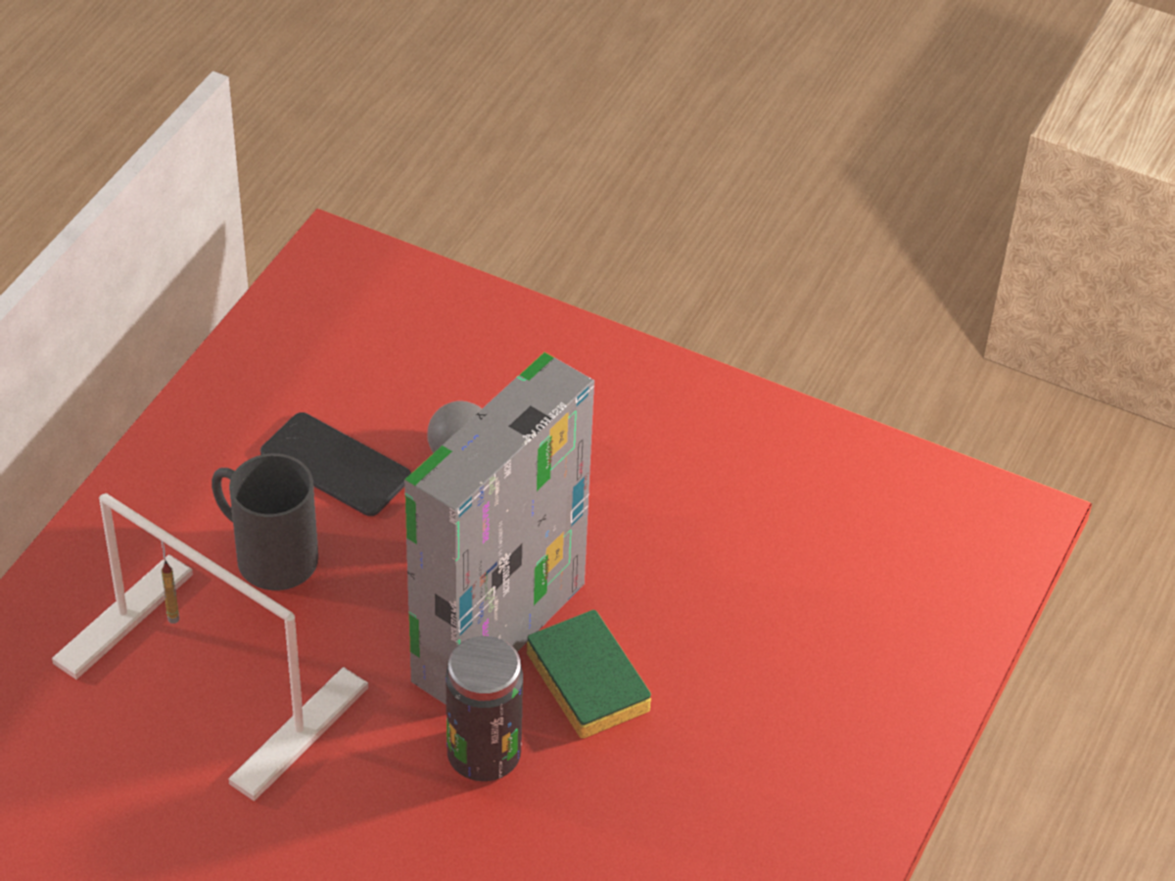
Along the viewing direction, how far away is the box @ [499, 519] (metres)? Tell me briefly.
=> Around 2.29 m.
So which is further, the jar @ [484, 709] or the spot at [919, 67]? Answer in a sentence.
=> It would be the spot at [919, 67].
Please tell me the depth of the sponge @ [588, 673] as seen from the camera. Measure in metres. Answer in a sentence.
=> The camera is 2.43 m from the sponge @ [588, 673].
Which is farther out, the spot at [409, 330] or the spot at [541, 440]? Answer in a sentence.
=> The farther one is the spot at [409, 330].
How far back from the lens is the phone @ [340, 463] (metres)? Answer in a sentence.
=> I'd say 2.62 m.
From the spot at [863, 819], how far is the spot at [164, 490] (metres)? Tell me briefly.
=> roughly 0.77 m
